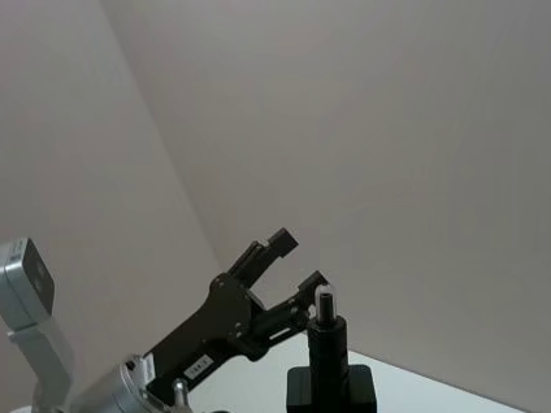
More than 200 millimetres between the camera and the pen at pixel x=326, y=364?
no
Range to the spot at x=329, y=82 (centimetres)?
The spot at x=329, y=82 sits about 54.2 centimetres away.
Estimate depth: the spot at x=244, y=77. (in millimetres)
It's roughly 665 millimetres from the lens.
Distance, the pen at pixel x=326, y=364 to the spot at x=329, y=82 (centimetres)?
roughly 44.1 centimetres
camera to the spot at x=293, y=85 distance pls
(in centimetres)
About 59.4 centimetres.
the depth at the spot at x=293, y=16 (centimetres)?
Somewhere near 53.8 centimetres.
